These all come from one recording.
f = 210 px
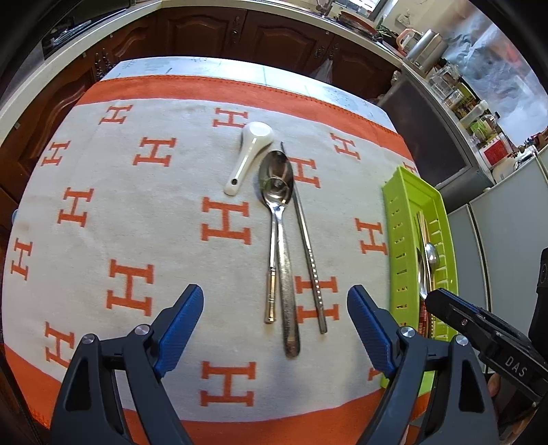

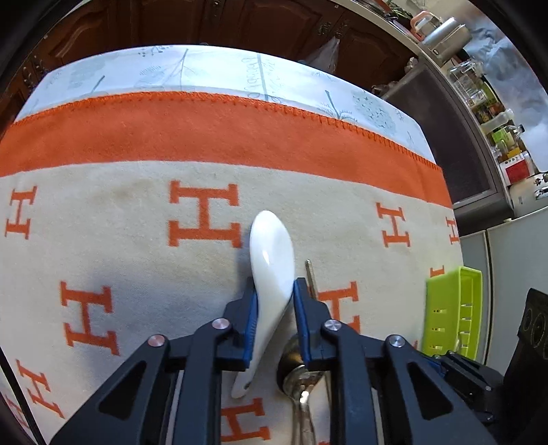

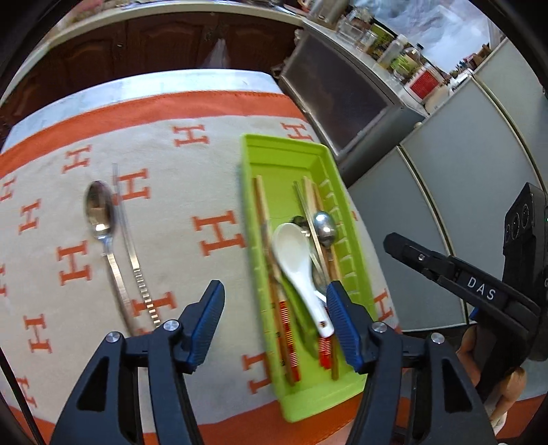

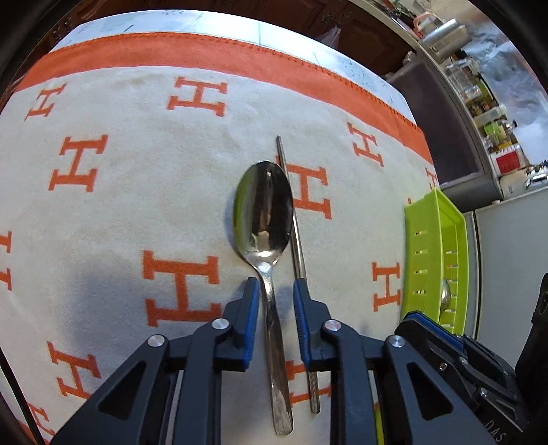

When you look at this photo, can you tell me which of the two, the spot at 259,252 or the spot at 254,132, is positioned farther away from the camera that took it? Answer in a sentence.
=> The spot at 254,132 is further.
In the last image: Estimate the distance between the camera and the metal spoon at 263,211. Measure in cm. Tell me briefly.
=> 11.6 centimeters, roughly.
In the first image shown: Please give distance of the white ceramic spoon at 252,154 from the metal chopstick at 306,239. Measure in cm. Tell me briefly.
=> 10.9 centimeters or so.
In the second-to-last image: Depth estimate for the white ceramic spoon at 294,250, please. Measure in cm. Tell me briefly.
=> Approximately 22.5 centimeters.
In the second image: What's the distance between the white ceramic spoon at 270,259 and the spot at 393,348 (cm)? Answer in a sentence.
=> That's roughly 7.8 centimeters.
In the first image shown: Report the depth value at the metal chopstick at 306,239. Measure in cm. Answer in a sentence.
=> The camera is 21.0 centimeters from the metal chopstick at 306,239.
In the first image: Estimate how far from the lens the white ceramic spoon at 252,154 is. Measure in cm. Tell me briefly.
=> Approximately 22.0 centimeters.
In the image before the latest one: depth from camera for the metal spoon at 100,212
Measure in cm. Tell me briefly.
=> 16.6 centimeters from the camera.
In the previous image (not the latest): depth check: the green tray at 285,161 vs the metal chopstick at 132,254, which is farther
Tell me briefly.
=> Looks like the green tray.
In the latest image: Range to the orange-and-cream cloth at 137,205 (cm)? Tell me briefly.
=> Close to 10.9 centimeters.
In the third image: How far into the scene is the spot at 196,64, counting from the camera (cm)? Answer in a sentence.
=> I'd estimate 65.3 centimeters.
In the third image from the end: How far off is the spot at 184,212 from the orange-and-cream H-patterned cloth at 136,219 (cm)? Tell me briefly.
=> ~3.3 centimeters
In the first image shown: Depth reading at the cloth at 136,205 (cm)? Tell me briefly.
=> Roughly 17.4 centimeters from the viewpoint.
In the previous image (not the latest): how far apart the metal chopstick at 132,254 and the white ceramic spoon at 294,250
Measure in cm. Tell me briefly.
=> Close to 17.3 centimeters.
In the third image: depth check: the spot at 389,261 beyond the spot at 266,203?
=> yes
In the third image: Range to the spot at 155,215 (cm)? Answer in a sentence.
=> It's about 20.3 centimeters away.
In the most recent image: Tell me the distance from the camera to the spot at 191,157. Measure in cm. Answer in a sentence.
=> Its depth is about 12.7 centimeters.
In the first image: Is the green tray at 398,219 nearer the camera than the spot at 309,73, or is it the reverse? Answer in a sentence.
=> That would be the green tray at 398,219.
